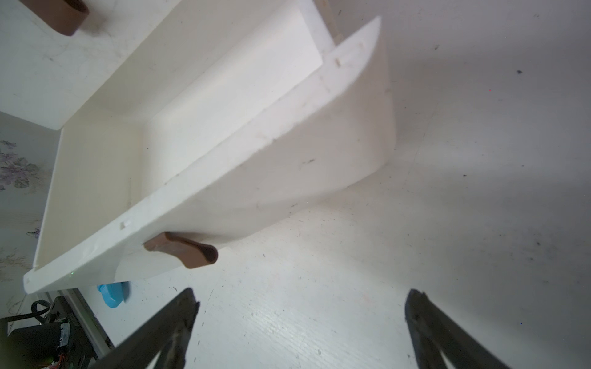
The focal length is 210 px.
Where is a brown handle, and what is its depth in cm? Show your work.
Position in the image: (195, 254)
Endpoints: (148, 240), (215, 261)
Apparent span = sqrt((215 - 148)^2 + (261 - 240)^2) = 70 px
Physical span ≈ 3.8 cm
Depth = focal length * physical span / apparent span = 210 * 3.8 / 70 = 11.4 cm
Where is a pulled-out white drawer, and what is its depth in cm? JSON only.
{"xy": [251, 132], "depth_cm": 7.4}
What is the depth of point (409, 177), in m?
0.183
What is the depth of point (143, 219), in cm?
9.8
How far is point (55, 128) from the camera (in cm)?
18.5
